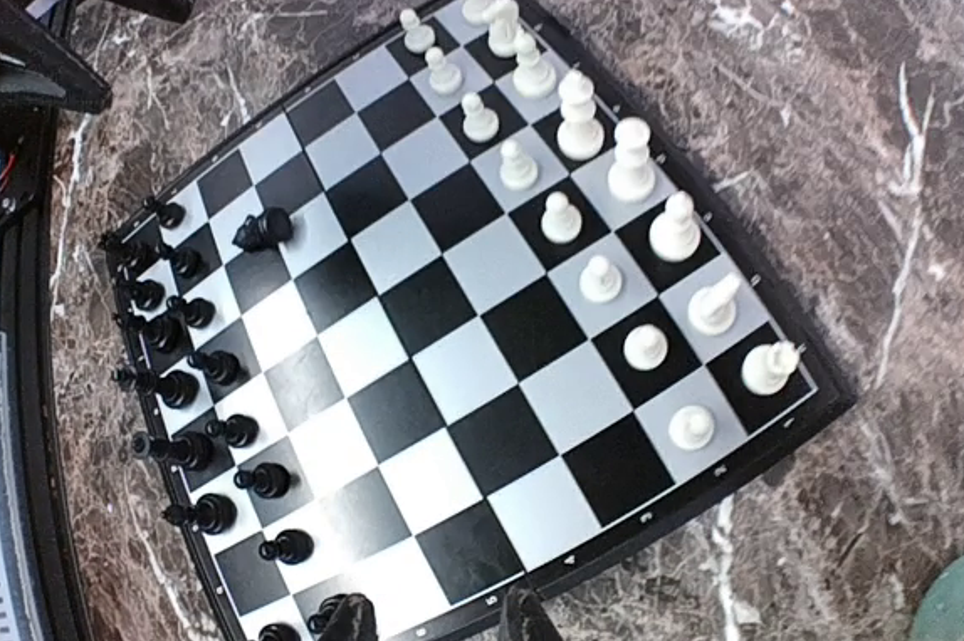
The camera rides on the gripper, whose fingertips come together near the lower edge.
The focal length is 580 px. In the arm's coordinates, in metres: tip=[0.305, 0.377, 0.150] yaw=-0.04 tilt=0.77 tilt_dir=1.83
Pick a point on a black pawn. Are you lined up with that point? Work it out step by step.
Black pawn: pixel (293, 544)
Where the gripper would land if lowered vertically: (524, 552)
Offset right in the image ≈ -0.094 m
Offset up in the image ≈ 0.000 m
Image right, in the arm's axes = (cos(yaw), sin(yaw)) = (cos(-0.04), sin(-0.04)) = (0.999, -0.040)
Image up, in the arm's axes = (-sin(yaw), cos(yaw)) = (0.040, 0.999)
Move = offset right × image right + offset up × image up = -0.094 × (0.999, -0.040) + 0.000 × (0.040, 0.999) = (-0.094, 0.004) m
Target = tip + move = (0.305, 0.377) + (-0.094, 0.004) = (0.211, 0.381) m
Distance to move = √((-0.094)² + 0.004²) = 0.094 m
Lined up (within 0.02 m)? 0.094 ≥ 0.02, so no
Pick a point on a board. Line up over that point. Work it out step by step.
Board: pixel (461, 422)
Where the gripper would land if lowered vertically: (524, 552)
Offset right in the image ≈ -0.024 m
Offset up in the image ≈ 0.051 m
Image right, in the arm's axes = (cos(yaw), sin(yaw)) = (cos(-0.04), sin(-0.04)) = (0.999, -0.040)
Image up, in the arm's axes = (-sin(yaw), cos(yaw)) = (0.040, 0.999)
Move = offset right × image right + offset up × image up = -0.024 × (0.999, -0.040) + 0.051 × (0.040, 0.999) = (-0.022, 0.052) m
Target = tip + move = (0.305, 0.377) + (-0.022, 0.052) = (0.283, 0.429) m
Distance to move = √((-0.022)² + 0.052²) = 0.056 m
Lined up to begin with (within 0.02 m)? 0.056 ≥ 0.02, so no
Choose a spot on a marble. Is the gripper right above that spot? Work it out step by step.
Marble: pixel (812, 57)
Where the gripper would land if lowered vertically: (524, 552)
Offset right in the image ≈ 0.159 m
Offset up in the image ≈ 0.217 m
Image right, in the arm's axes = (cos(yaw), sin(yaw)) = (cos(-0.04), sin(-0.04)) = (0.999, -0.040)
Image up, in the arm's axes = (-sin(yaw), cos(yaw)) = (0.040, 0.999)
Move = offset right × image right + offset up × image up = 0.159 × (0.999, -0.040) + 0.217 × (0.040, 0.999) = (0.168, 0.210) m
Target = tip + move = (0.305, 0.377) + (0.168, 0.210) = (0.473, 0.587) m
Distance to move = √(0.168² + 0.210²) = 0.269 m
Lined up (within 0.02 m)? 0.269 ≥ 0.02, so no
